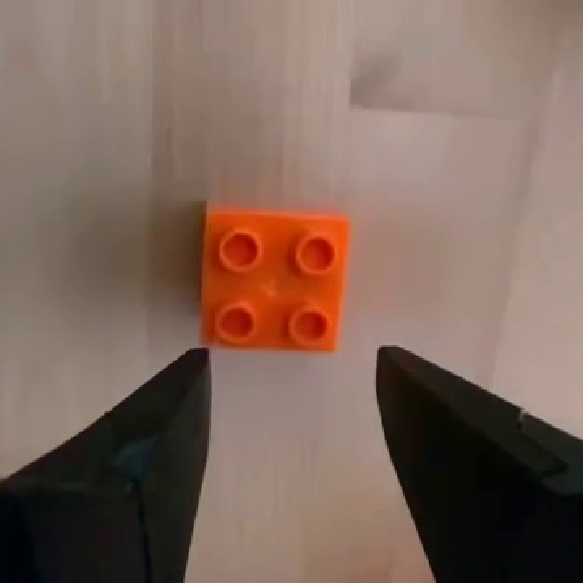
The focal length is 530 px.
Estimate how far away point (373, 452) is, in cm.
15.0
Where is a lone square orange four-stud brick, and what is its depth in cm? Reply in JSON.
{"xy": [274, 280], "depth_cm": 11.4}
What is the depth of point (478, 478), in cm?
6.9
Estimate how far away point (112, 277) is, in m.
0.133
